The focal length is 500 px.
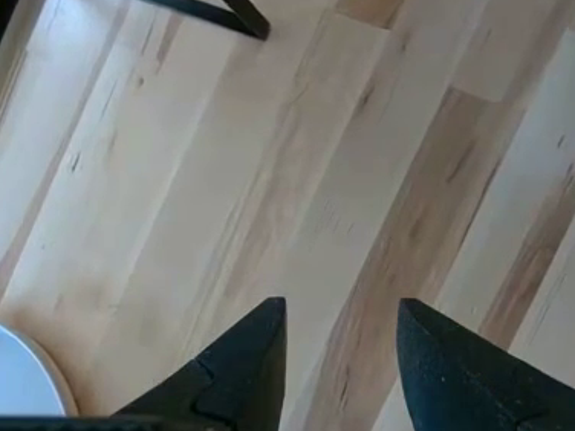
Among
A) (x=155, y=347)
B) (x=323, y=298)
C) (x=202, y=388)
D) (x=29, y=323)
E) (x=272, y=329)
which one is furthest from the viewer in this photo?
(x=29, y=323)

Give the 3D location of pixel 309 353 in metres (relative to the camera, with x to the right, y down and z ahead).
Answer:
(0.013, 0.081, 0.286)

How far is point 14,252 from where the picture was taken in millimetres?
358

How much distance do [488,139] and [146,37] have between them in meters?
0.234

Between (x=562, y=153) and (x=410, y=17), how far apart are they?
11.5cm

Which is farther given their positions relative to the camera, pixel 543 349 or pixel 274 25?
pixel 274 25

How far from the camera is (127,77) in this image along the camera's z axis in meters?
0.345

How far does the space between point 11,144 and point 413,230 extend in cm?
29.5

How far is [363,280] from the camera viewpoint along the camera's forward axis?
0.282 m

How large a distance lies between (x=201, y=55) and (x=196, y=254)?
0.130 metres

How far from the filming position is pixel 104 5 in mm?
358

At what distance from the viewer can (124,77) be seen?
346mm

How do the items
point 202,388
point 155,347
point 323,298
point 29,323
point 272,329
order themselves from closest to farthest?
point 202,388, point 272,329, point 323,298, point 155,347, point 29,323

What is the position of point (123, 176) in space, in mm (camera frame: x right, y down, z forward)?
(-110, -26, 338)

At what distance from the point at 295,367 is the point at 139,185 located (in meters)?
0.156

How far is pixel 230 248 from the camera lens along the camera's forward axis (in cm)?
30.9

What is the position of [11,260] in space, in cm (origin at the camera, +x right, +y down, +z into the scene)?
(-19.8, 3.3, 35.9)

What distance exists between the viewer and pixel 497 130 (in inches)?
10.58

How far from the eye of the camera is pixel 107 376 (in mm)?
325

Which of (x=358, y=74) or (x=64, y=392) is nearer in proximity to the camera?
(x=358, y=74)

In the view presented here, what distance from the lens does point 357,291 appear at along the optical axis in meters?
0.282

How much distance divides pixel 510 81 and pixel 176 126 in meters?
0.204

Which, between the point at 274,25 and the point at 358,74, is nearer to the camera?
the point at 358,74
